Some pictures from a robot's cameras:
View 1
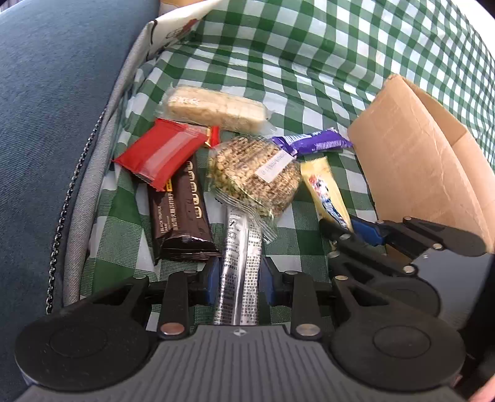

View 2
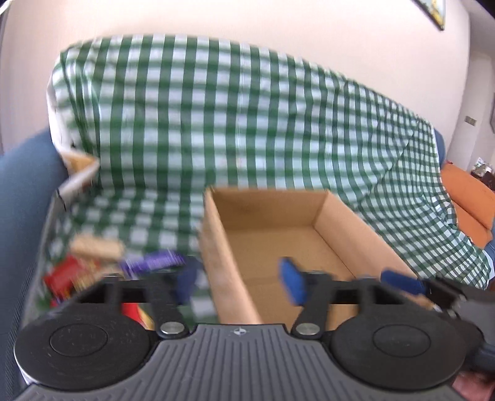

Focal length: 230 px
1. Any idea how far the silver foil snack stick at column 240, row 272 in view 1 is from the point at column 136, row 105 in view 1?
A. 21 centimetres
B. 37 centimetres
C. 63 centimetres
A
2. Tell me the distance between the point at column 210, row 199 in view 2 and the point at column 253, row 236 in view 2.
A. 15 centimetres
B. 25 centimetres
A
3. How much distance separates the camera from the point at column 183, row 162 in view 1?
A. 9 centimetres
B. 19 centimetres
B
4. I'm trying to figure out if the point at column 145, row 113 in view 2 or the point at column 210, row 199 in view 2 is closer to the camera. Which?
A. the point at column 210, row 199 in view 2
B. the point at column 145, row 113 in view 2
A
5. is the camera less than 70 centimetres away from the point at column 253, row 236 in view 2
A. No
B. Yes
B
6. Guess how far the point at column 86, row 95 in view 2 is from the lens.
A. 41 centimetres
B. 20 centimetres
A
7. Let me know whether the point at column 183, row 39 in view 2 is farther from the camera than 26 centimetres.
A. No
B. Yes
B
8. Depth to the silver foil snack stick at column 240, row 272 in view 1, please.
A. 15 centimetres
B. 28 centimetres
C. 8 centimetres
A
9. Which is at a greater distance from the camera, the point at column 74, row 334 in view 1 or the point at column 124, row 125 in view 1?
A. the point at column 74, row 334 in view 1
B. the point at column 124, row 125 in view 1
B
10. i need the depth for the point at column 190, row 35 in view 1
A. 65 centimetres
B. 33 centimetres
B
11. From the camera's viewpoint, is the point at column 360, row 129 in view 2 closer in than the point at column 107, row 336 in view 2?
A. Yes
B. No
B
